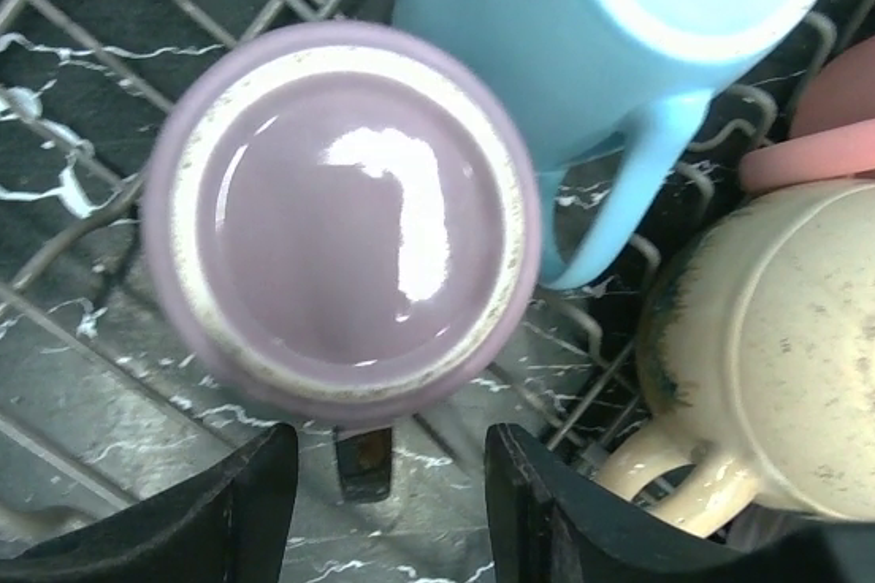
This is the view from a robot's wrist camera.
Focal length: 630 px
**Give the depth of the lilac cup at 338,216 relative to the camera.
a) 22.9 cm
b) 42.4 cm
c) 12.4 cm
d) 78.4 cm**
c

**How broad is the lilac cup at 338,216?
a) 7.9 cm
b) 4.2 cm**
a

